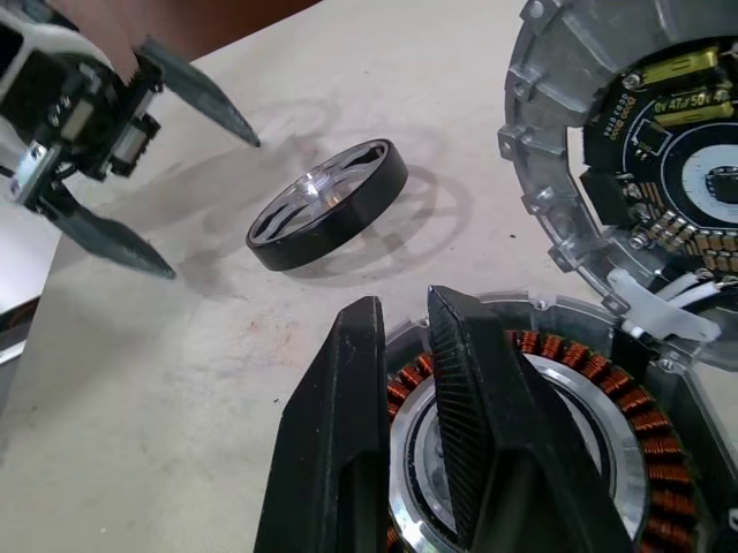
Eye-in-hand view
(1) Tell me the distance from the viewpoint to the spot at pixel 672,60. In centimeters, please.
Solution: 7 centimeters
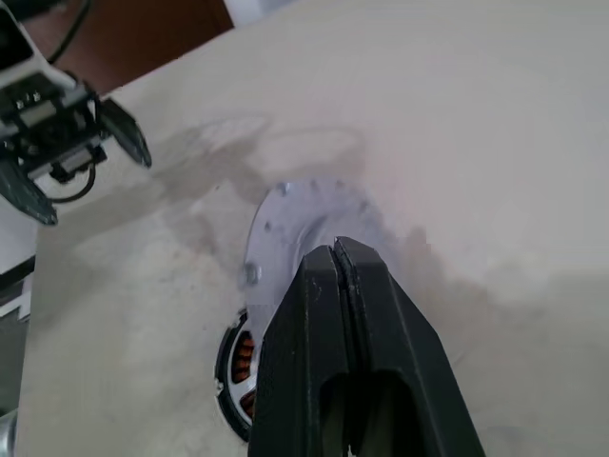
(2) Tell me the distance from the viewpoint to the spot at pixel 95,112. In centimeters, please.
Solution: 26 centimeters
